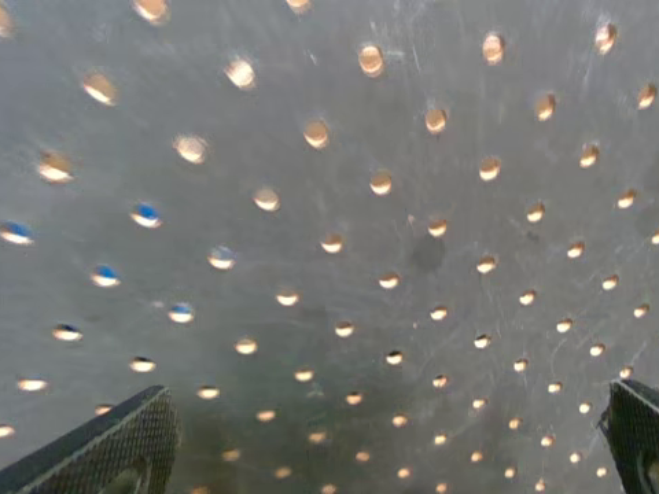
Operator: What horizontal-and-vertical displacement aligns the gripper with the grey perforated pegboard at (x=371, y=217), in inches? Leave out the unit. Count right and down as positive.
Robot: (-0.2, -1.4)
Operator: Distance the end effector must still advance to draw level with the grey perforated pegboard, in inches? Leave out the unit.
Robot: 1.1
